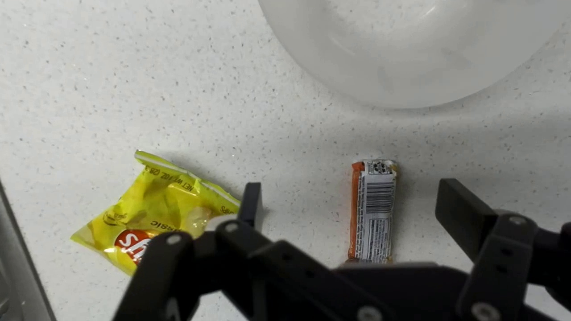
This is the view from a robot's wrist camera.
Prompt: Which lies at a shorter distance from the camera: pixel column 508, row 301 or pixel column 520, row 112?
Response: Pixel column 508, row 301.

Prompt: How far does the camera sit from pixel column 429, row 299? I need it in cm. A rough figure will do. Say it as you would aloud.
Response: Eight centimetres.

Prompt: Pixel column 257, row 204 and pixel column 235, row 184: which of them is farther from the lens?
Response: Pixel column 235, row 184.

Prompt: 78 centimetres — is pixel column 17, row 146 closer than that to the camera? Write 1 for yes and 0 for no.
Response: 1

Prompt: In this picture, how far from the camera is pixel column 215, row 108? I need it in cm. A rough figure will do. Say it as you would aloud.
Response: Thirty-one centimetres.

